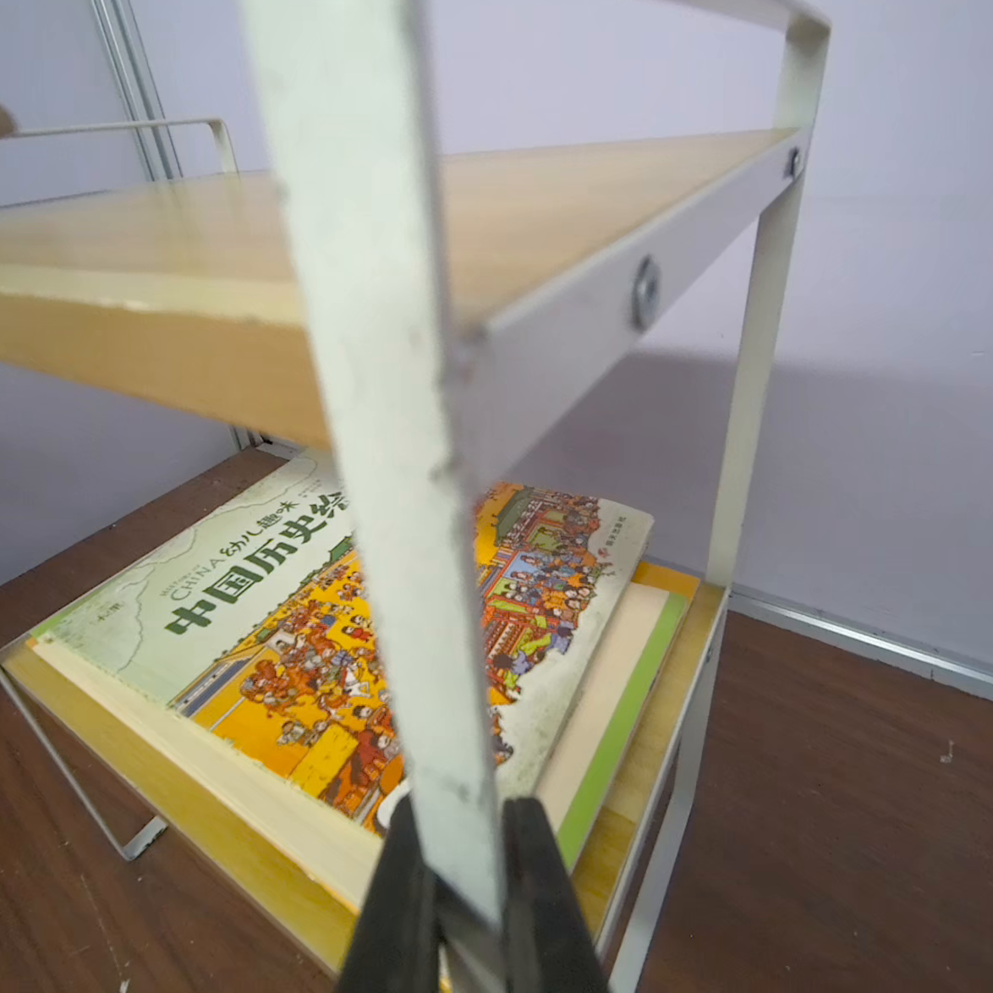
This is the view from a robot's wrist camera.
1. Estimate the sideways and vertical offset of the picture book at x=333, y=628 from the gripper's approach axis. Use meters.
Aligning the claw with the picture book at x=333, y=628 in the gripper's own frame takes 0.047 meters left and 0.084 meters down.
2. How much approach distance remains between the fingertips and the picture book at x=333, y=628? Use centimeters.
The picture book at x=333, y=628 lies ahead of the gripper tips, along the gripper axis, by 14.3 centimeters.
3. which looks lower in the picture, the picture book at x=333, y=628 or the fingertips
The fingertips are lower in the picture.
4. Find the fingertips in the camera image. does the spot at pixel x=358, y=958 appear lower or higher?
The spot at pixel x=358, y=958 is lower in the camera image.
